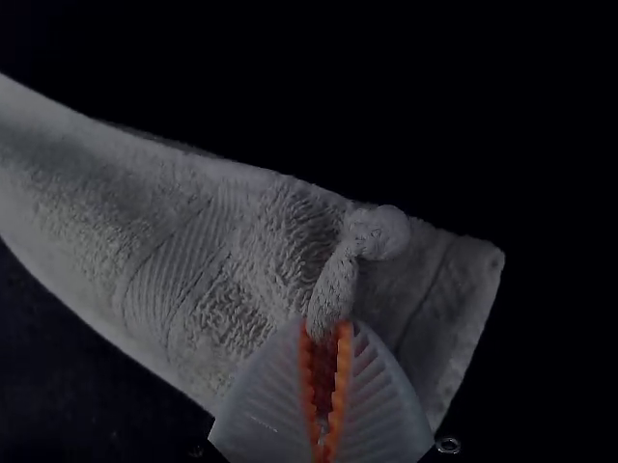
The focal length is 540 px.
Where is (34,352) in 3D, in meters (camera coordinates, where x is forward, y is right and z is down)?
(0.295, -0.183, 0.072)

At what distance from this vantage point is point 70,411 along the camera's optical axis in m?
0.271

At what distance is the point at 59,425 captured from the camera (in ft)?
0.900

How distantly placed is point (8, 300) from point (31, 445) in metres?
0.104

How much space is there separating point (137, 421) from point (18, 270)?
15.2 centimetres

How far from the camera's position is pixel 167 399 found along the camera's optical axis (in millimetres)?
239

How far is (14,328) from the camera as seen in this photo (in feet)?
1.014

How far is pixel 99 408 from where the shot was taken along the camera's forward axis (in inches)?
10.19

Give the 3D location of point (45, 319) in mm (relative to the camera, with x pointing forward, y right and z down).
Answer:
(292, -170, 49)

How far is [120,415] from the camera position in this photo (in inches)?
9.88

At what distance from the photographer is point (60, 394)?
10.90 inches

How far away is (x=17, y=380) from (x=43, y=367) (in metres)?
0.039

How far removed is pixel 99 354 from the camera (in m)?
0.264

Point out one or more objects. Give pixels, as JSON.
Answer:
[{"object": "towel", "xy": [242, 251]}]
